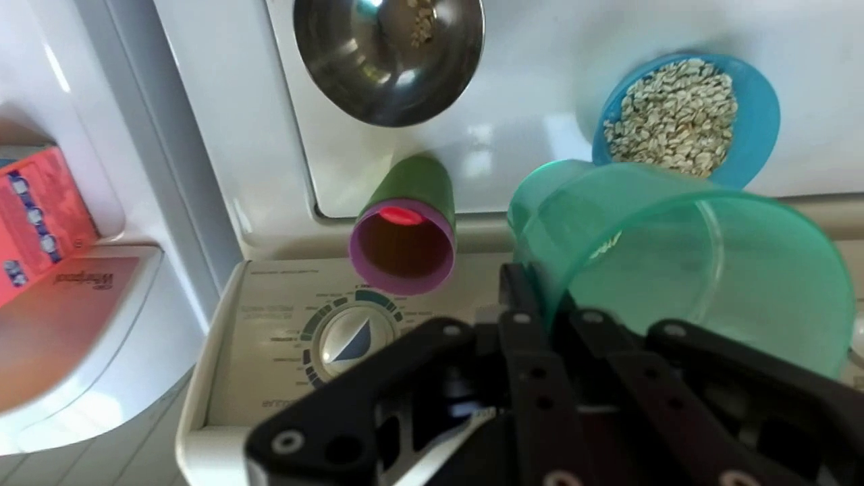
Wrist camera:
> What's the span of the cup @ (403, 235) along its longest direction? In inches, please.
Roughly 4.3 in.
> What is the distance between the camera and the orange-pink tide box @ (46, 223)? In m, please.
About 0.441 m from the camera.
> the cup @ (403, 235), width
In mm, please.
It measures about 71 mm.
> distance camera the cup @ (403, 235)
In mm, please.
404 mm from the camera.
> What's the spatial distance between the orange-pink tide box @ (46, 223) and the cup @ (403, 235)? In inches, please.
Close to 12.7 in.
